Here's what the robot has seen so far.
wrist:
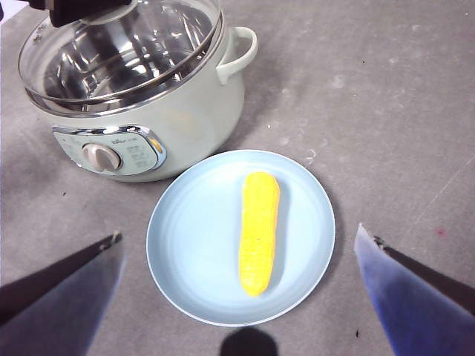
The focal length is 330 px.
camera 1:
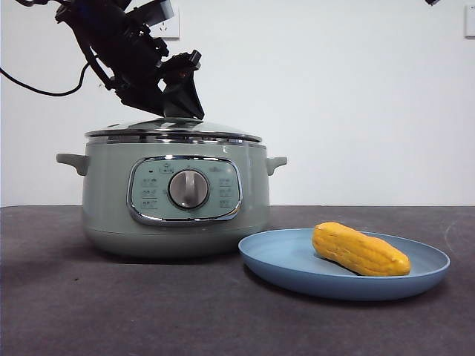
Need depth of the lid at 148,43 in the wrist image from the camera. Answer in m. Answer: 0.487
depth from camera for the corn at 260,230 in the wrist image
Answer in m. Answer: 0.329
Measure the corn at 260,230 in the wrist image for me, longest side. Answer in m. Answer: 0.129
